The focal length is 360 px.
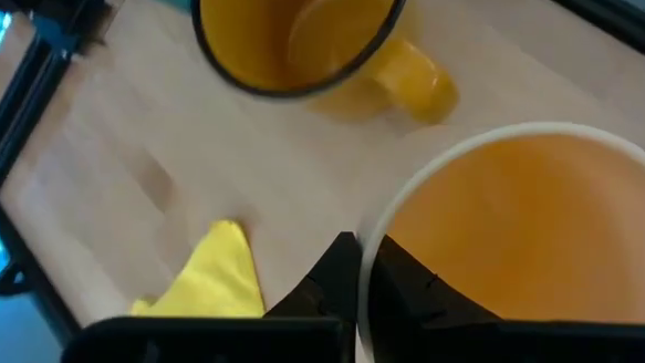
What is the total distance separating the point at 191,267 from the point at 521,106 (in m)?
0.42

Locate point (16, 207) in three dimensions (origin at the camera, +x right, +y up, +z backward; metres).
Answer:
(-0.540, -0.046, -0.630)

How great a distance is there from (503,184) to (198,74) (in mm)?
457

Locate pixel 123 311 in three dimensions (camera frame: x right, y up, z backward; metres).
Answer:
(-0.295, -0.193, -0.527)

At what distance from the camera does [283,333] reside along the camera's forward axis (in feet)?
0.11

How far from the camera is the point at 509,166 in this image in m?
0.13

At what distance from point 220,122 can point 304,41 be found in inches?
9.40

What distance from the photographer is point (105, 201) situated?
21.66 inches

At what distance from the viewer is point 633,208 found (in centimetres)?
10.4

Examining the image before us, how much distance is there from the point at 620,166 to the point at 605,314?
0.06 metres

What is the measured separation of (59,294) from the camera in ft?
1.90

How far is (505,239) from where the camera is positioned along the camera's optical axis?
14.2 cm

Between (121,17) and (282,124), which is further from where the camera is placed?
(121,17)

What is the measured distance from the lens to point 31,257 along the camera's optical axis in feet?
1.98

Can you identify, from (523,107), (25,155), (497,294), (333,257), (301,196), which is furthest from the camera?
(25,155)

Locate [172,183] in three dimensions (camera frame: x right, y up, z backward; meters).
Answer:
(-0.211, -0.003, -0.504)

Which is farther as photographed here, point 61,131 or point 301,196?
point 61,131

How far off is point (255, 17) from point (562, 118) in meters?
0.29

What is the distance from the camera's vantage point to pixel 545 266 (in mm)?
133

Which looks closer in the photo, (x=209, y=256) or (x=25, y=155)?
(x=209, y=256)

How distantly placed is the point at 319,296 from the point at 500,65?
369 mm

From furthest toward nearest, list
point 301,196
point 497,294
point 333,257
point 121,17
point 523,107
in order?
point 121,17 → point 301,196 → point 523,107 → point 497,294 → point 333,257

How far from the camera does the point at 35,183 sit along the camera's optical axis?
0.61 metres
